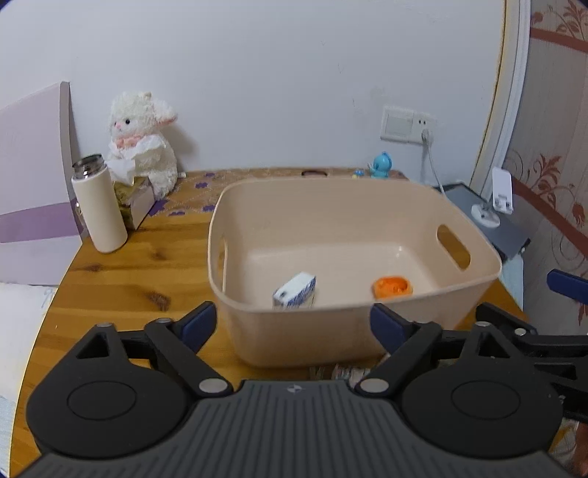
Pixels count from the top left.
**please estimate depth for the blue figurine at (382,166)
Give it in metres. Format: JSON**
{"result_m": 0.636}

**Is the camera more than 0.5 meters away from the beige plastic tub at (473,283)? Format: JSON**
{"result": false}

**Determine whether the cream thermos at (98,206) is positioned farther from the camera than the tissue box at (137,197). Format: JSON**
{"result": false}

